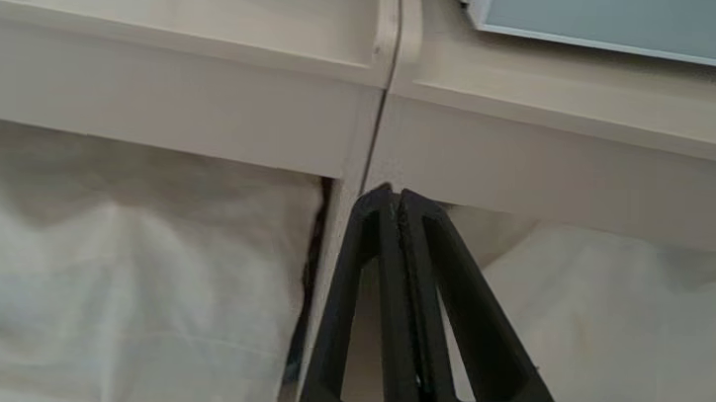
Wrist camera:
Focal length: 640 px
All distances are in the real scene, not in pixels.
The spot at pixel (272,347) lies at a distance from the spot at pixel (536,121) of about 44 cm.
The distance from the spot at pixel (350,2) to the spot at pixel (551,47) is 17 cm.
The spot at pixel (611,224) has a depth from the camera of 54 cm.
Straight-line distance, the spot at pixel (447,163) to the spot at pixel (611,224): 15 cm.
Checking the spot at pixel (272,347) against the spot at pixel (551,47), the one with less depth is the spot at pixel (551,47).
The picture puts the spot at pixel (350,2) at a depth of 55 cm.
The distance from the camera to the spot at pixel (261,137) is 51 cm.
